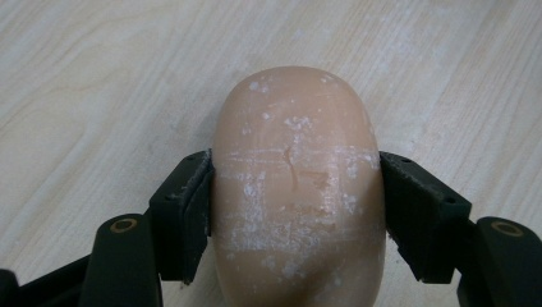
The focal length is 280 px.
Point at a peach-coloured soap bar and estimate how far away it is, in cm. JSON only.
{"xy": [298, 227], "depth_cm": 7.0}
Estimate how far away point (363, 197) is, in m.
0.075
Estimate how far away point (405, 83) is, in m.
0.129
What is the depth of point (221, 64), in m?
0.127
